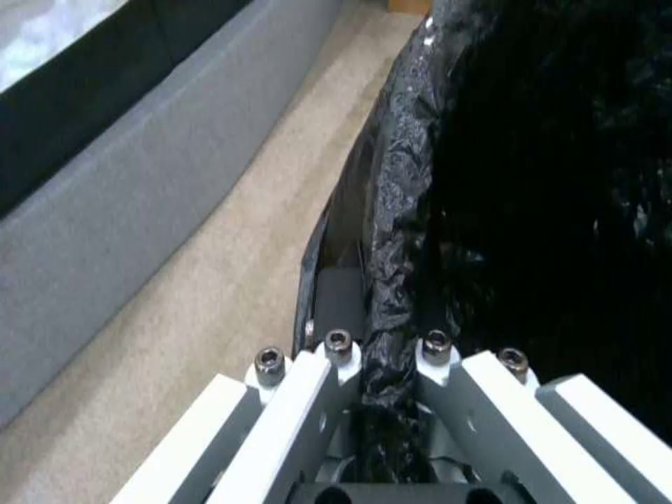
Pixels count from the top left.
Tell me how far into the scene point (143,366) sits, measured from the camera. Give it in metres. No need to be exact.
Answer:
0.48 metres
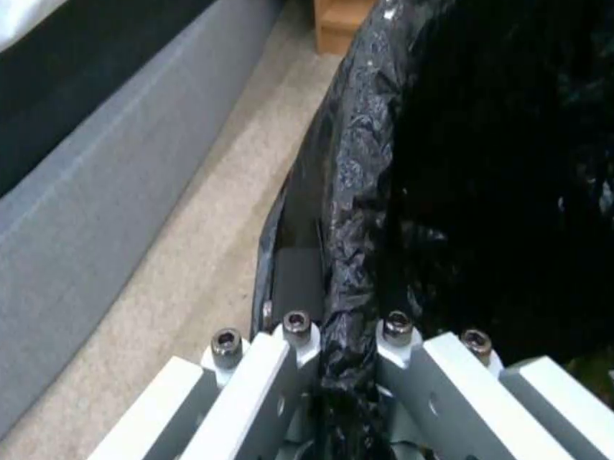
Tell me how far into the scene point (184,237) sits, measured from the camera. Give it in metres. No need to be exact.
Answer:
0.60 metres
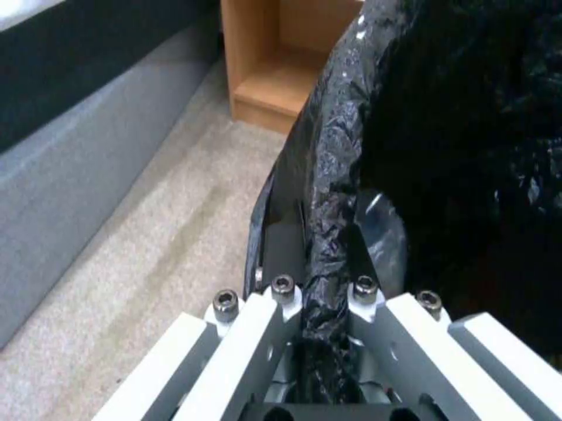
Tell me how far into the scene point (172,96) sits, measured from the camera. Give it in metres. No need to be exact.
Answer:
0.75 metres
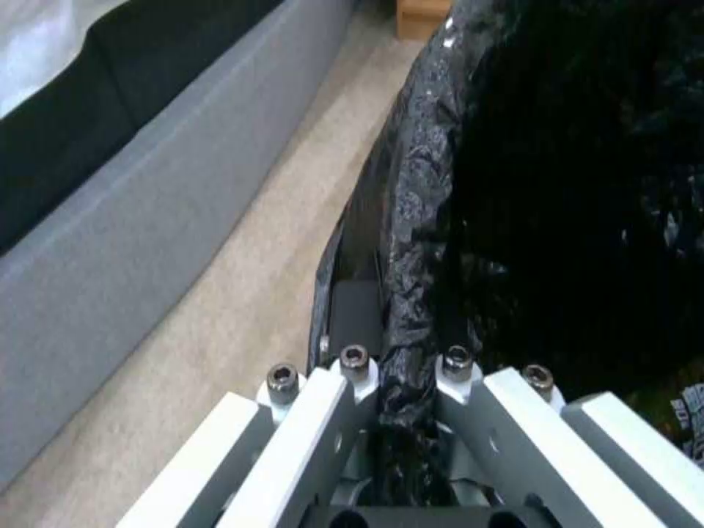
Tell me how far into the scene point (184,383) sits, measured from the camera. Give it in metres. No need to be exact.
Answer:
0.49 metres
